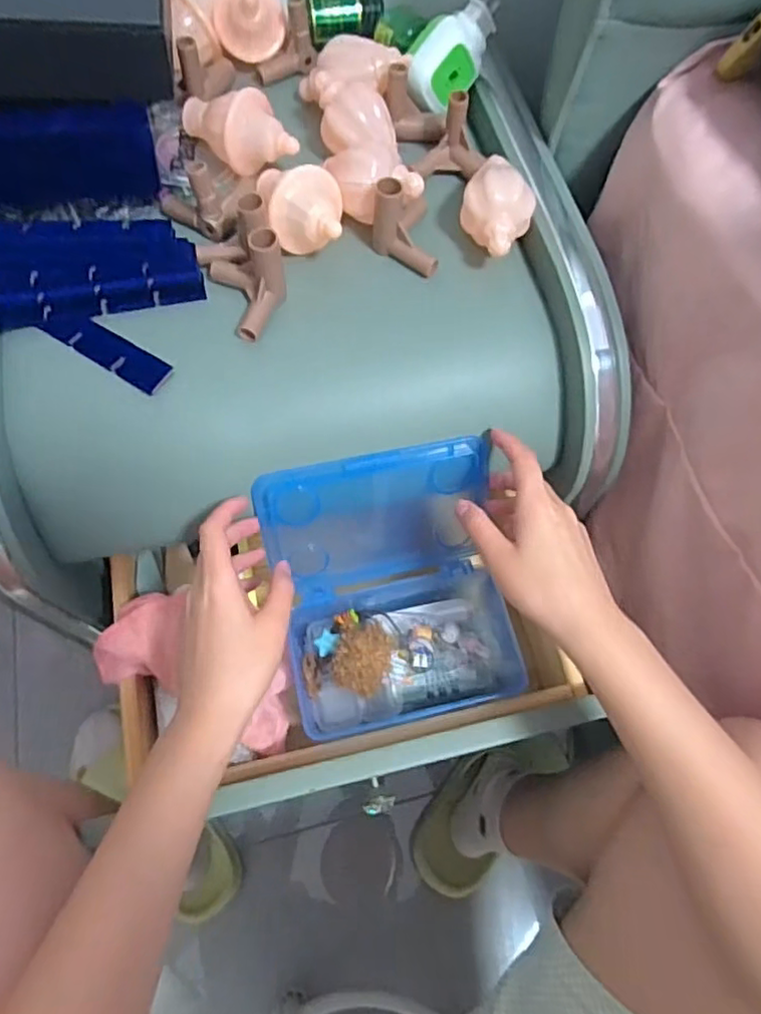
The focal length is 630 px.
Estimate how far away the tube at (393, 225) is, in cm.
43.6
